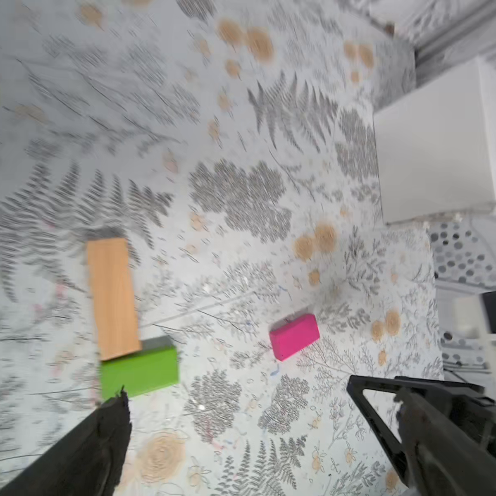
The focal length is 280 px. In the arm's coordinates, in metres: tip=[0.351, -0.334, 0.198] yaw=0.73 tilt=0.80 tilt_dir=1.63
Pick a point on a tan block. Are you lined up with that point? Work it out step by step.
Tan block: at (113, 298)
Going straight down, the gripper lands at: (147, 333)
Error right in the picture: about -0.030 m
Error up in the picture: about 0.029 m
Picture right, in the arm's axes = (cos(yaw), sin(yaw)) = (cos(0.73), sin(0.73)) = (0.745, 0.667)
Picture up, in the arm's axes = (-sin(yaw), cos(yaw)) = (-0.667, 0.745)
Move = error right * picture right + error up * picture up = -0.030 * (0.745, 0.667) + 0.029 * (-0.667, 0.745) = (-0.042, 0.002) m
New position = tip + move = (0.351, -0.334) + (-0.042, 0.002) = (0.309, -0.332) m
Length of the move = sqrt((-0.042)^2 + 0.002^2) = 0.042 m
Lined up (within 0.02 m)? 0.042 >= 0.02, so no
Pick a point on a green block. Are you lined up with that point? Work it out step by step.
Green block: at (139, 371)
Going straight down, the gripper lands at: (147, 333)
Error right in the picture: about -0.008 m
Error up in the picture: about -0.027 m
Picture right, in the arm's axes = (cos(yaw), sin(yaw)) = (cos(0.73), sin(0.73)) = (0.745, 0.667)
Picture up, in the arm's axes = (-sin(yaw), cos(yaw)) = (-0.667, 0.745)
Move = error right * picture right + error up * picture up = -0.008 * (0.745, 0.667) + (-0.027) * (-0.667, 0.745) = (0.012, -0.025) m
New position = tip + move = (0.351, -0.334) + (0.012, -0.025) = (0.363, -0.359) m
Length of the move = sqrt(0.012^2 + (-0.025)^2) = 0.028 m
Lined up (within 0.02 m)? 0.028 >= 0.02, so no
